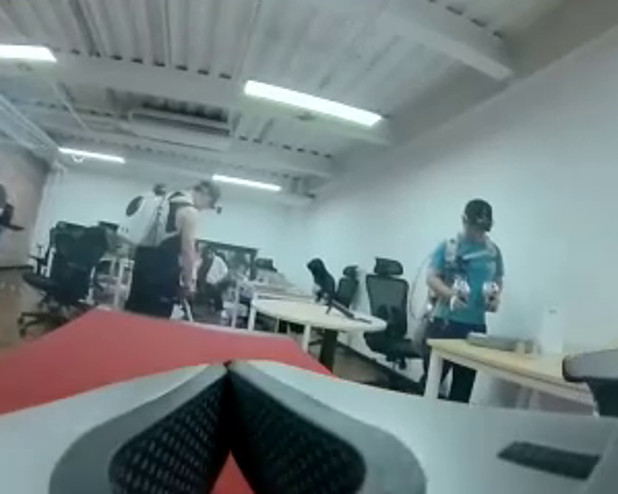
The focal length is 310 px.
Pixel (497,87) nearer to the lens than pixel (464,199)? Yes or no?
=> yes
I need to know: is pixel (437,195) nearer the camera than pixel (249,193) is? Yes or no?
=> yes
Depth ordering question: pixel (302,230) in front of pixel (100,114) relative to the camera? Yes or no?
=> no
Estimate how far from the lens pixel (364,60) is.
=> 2.61 m
